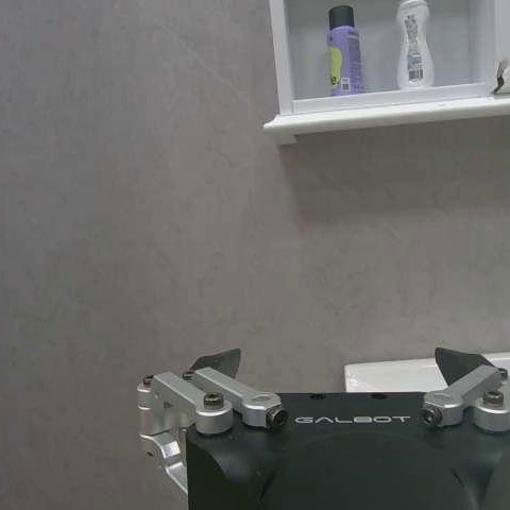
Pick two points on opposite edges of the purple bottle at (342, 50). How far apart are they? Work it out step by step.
Actual size ~ 3.9 cm
Edge pixels: (331, 51), (359, 49)
Apparent size = sqrt((359 - 331)**2 + (51 - 49)**2) = 28 px
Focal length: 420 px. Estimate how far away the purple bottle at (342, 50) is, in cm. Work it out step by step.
Distance = focal length * actual size / apparent size = 420 * 3.9 / 28 = 58.5 cm
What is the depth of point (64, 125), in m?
0.661
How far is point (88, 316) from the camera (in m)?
0.707
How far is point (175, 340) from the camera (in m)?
0.707
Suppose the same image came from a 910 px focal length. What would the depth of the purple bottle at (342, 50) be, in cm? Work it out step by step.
Distance = focal length * actual size / apparent size = 910 * 3.9 / 28 = 126.8 cm
